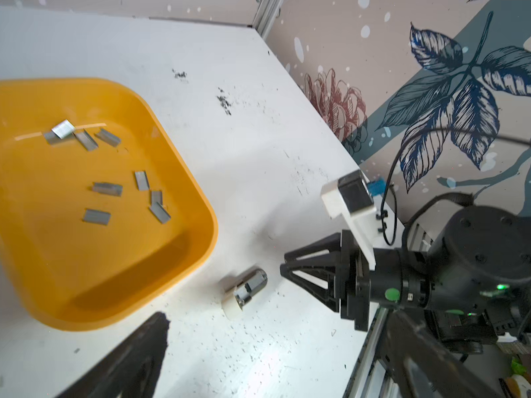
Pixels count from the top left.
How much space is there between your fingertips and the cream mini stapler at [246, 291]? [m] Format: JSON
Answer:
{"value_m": 0.218}
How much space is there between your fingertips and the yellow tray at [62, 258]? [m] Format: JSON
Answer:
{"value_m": 0.256}
